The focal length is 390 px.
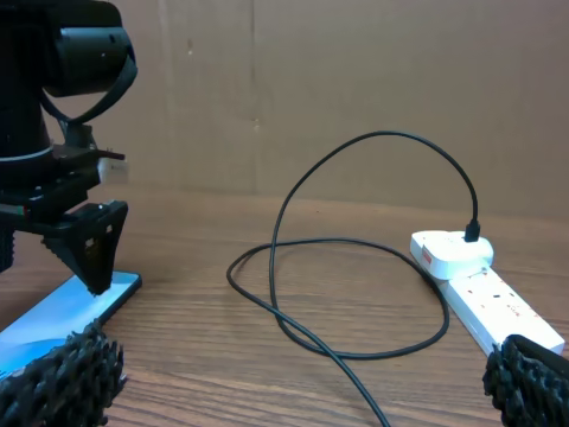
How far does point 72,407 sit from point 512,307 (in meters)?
0.368

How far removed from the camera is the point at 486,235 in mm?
516

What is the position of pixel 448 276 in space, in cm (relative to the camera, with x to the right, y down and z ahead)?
(16.8, 6.5, 38.2)

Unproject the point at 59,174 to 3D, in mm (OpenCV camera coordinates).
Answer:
(-176, -30, 314)

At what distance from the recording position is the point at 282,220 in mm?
569

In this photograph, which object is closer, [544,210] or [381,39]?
[381,39]

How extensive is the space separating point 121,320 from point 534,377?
37.4cm

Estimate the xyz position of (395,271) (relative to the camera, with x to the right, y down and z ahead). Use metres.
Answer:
(0.131, 0.068, 0.445)

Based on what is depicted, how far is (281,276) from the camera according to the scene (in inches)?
17.24

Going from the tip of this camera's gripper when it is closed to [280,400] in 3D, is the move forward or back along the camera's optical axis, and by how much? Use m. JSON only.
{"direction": "forward", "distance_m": 0.199}

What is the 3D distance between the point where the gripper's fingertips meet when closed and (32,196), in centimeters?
26.5

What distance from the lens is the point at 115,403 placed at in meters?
0.296

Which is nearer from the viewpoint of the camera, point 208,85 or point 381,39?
point 381,39

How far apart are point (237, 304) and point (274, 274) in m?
0.061

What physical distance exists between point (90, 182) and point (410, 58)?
429 mm

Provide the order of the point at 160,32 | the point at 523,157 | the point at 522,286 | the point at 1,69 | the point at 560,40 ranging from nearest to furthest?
the point at 1,69, the point at 522,286, the point at 560,40, the point at 523,157, the point at 160,32

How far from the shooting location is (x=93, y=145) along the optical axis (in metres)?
0.371

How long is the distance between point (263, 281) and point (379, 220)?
0.222 meters

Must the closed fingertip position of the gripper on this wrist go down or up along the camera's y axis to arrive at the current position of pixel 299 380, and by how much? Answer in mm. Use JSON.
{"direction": "down", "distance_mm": 100}

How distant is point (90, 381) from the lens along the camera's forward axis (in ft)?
0.293

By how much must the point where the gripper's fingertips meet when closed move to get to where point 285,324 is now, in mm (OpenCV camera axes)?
(-6, 71, 274)

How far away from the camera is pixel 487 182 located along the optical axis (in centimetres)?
56.4

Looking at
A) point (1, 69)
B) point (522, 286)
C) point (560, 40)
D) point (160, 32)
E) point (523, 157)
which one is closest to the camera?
point (1, 69)

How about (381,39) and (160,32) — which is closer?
(381,39)

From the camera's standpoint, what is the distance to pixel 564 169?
0.532 meters

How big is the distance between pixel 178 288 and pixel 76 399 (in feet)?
1.143

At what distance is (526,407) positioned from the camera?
78mm
